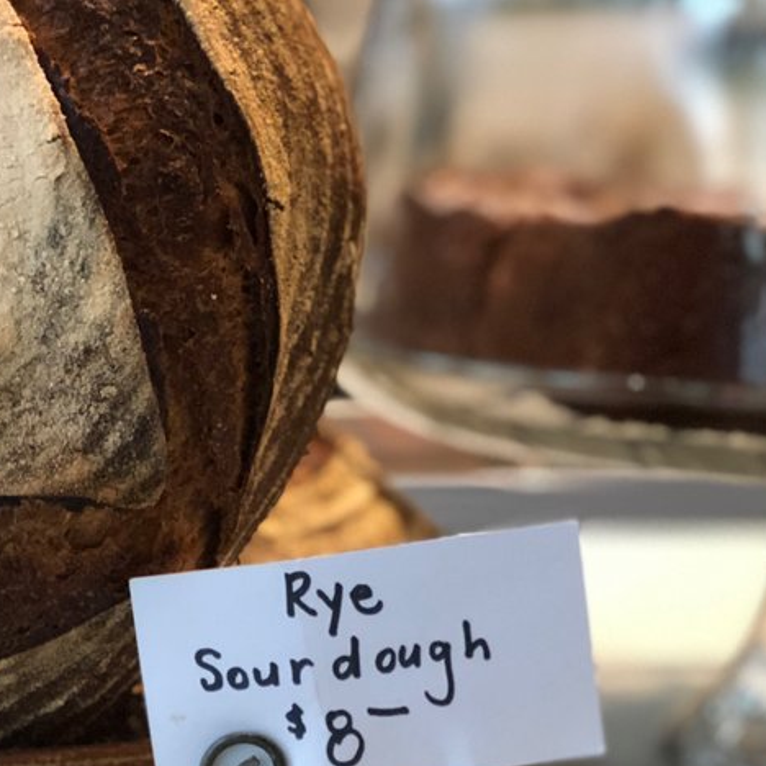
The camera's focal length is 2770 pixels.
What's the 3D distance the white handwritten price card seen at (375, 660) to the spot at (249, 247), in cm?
9cm

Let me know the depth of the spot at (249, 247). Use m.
0.59m

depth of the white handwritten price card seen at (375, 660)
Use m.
0.56m

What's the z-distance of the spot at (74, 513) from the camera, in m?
0.58m

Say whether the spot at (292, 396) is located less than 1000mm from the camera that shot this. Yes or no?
Yes

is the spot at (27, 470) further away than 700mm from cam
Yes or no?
No

